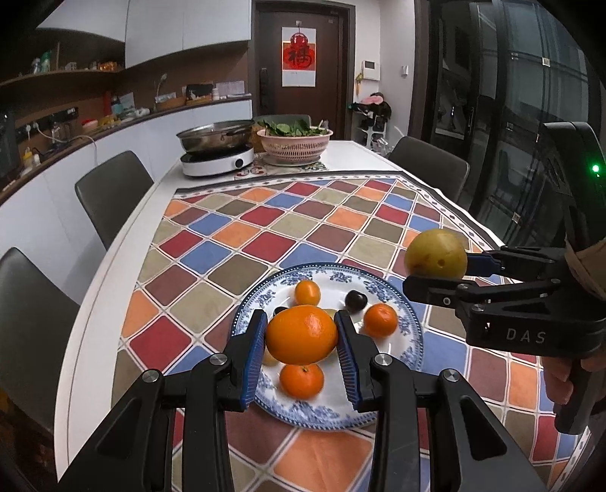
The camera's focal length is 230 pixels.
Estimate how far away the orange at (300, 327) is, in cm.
10.9
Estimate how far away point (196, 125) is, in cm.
145.1
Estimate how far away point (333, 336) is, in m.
0.106
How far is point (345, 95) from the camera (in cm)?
184.5
